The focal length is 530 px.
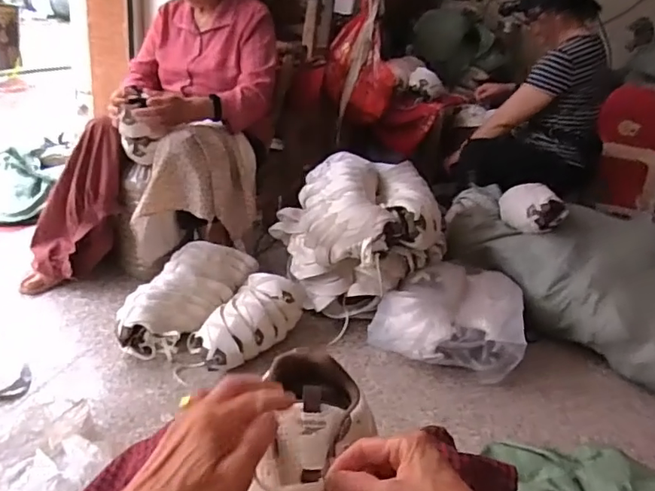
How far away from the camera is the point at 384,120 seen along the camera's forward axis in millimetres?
2039

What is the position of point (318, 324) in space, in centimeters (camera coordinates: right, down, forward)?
(-2.3, 20.6, 138.5)

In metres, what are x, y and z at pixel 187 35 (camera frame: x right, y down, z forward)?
(-0.409, -0.613, 1.542)

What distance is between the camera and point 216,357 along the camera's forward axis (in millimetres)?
1145

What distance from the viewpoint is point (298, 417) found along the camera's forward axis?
1.466 ft

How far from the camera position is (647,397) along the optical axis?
1.221m

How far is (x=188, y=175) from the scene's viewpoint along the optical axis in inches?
51.98

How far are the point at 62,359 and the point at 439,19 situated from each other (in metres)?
2.021

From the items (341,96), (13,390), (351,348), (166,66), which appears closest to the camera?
(13,390)

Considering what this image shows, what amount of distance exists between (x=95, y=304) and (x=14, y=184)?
0.690 metres

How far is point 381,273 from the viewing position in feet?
4.320

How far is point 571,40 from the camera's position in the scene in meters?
1.733

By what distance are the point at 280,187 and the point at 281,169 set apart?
0.206 feet

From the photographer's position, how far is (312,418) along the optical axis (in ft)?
1.475

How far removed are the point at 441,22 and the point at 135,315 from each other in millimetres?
1879

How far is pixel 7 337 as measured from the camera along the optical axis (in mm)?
1190

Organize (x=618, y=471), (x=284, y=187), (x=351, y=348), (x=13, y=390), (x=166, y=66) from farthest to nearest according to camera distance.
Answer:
(x=284, y=187), (x=166, y=66), (x=351, y=348), (x=13, y=390), (x=618, y=471)

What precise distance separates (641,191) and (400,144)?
950mm

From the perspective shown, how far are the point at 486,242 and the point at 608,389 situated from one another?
1.555 ft

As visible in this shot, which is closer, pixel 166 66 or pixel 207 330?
pixel 207 330

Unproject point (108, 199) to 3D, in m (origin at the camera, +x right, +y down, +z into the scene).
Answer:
(-0.580, -0.120, 1.399)

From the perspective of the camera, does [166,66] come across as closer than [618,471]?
No

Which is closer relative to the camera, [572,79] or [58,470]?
[58,470]
